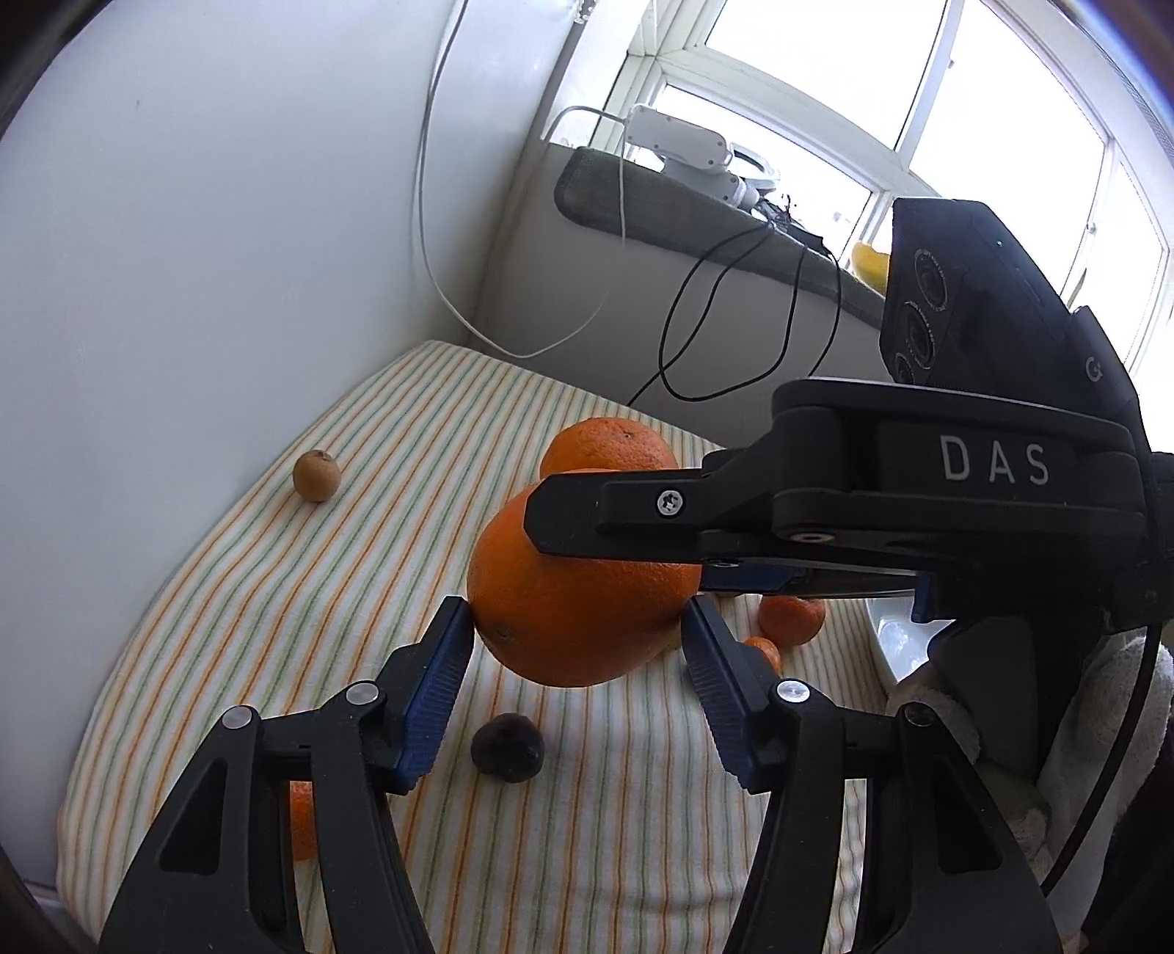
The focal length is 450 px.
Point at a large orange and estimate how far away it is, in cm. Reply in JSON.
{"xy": [560, 621], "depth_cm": 10.0}
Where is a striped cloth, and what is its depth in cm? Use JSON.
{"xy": [625, 846], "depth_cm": 12.3}
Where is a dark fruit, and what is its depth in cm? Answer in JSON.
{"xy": [507, 750], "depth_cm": 12.7}
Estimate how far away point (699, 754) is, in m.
0.160
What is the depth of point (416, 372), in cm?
30.7
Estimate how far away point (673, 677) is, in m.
0.192
